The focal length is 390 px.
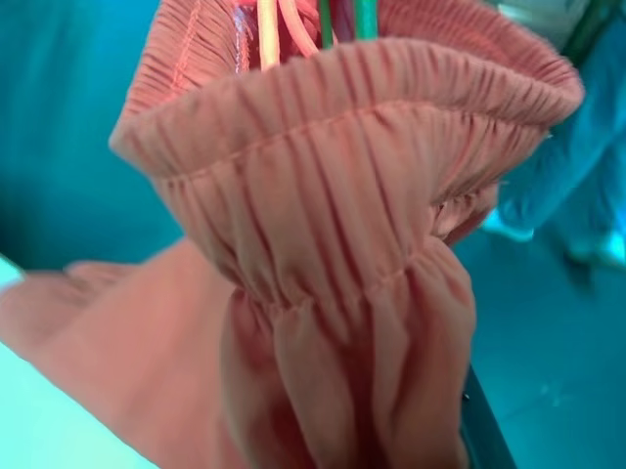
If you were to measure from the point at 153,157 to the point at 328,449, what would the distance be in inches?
2.36

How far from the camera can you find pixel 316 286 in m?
0.065

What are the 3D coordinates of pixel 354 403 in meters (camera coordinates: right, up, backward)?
(0.009, -0.031, -0.070)

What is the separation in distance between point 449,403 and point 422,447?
0.033 feet

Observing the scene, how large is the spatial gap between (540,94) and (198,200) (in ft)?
0.234

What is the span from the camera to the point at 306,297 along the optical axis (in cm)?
6.7

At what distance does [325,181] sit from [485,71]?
0.036m

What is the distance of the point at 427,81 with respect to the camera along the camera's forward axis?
0.064m

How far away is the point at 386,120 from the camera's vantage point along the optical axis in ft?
0.205

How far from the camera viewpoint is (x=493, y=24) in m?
0.102

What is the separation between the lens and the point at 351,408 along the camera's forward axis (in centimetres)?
7.0

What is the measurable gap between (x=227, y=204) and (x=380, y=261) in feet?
0.089

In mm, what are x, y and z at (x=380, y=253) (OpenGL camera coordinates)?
(12, -3, -65)

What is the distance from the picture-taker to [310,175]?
6.1 centimetres

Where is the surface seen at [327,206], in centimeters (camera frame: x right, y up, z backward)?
(0.3, 0.5, -6.2)

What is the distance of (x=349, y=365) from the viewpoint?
0.226ft

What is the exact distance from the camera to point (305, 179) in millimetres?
61
